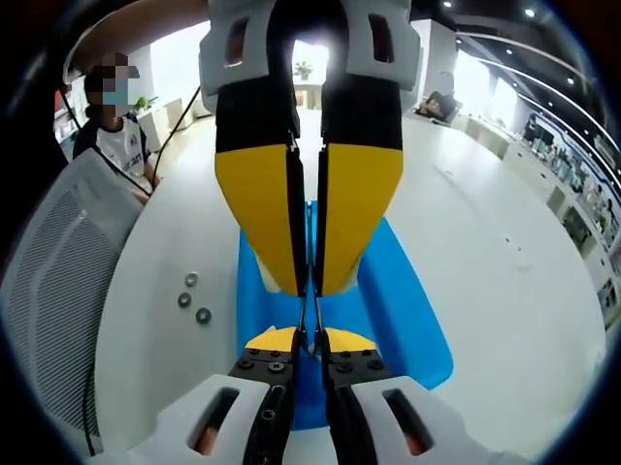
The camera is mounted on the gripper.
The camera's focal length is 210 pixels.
Q1. How much farther from the camera is pixel (199, 106) than pixel (344, 164), in cm? Tell me briefly.
A1. 308.8cm behind.

Q2. Can you tell how far pixel (262, 352) is from the camera, in cm? Tell me briefly.
A2. Roughly 7.7cm from the viewpoint.

Q3. Work out how far pixel (344, 164) is from pixel (199, 106). (Unit: cm) Tell me briefly.
A3. About 474.2cm apart.

Q4. how much further is pixel (152, 143) than pixel (176, 287) from the cam
(Unit: cm) Tell me briefly.
A4. Estimated 198.3cm.

